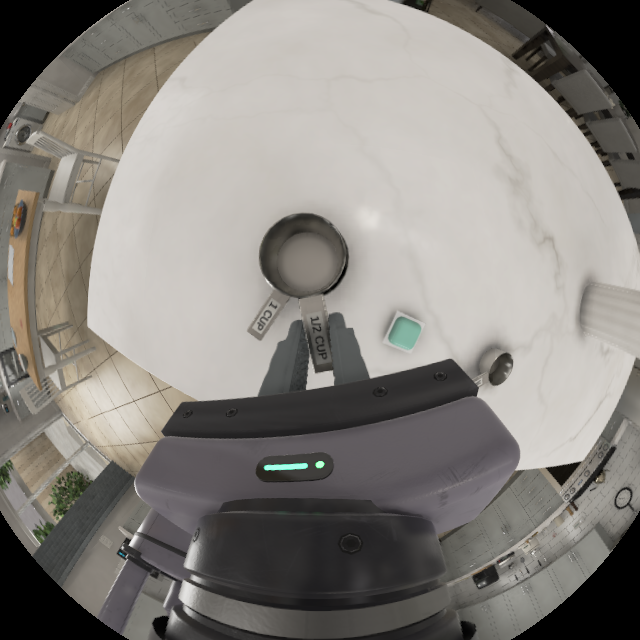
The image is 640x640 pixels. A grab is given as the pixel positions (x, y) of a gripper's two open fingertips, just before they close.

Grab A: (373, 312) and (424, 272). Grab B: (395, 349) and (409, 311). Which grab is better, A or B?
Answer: B

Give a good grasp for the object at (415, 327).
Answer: [[381, 323], [421, 337]]

